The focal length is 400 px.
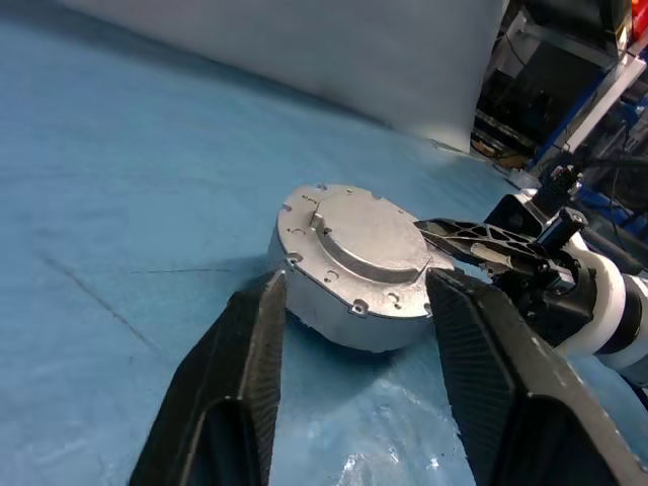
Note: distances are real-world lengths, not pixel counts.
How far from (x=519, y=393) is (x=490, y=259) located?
15.7 centimetres

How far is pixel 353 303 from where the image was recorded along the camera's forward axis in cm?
17.4

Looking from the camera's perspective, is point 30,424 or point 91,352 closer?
point 30,424

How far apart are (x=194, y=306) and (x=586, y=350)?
8.54 inches

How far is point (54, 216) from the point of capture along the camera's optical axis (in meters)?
0.191

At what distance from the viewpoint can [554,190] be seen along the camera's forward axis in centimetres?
24.8

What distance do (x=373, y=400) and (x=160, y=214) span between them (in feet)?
0.514

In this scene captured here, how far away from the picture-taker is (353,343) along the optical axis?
18.8cm

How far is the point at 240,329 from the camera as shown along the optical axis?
0.076 m

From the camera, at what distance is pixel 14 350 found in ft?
0.441

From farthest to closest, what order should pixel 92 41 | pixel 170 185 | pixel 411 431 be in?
pixel 92 41, pixel 170 185, pixel 411 431

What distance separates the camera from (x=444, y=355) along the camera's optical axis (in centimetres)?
9.4

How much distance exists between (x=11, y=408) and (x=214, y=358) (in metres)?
0.097

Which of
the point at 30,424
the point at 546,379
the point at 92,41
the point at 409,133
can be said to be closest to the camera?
the point at 546,379

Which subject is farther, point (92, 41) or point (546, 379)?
point (92, 41)

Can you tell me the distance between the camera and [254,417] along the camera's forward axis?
6.4 centimetres

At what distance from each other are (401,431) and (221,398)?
0.148 m

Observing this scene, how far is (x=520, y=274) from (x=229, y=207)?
7.30 inches

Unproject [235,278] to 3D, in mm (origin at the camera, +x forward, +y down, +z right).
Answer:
(216, 16, -49)

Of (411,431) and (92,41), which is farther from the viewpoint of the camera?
(92,41)

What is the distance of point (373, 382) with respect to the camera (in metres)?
0.201

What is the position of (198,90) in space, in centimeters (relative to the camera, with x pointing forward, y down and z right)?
(44.0, -17.8, -14.2)

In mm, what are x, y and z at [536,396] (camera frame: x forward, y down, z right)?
(60, 23, 32)
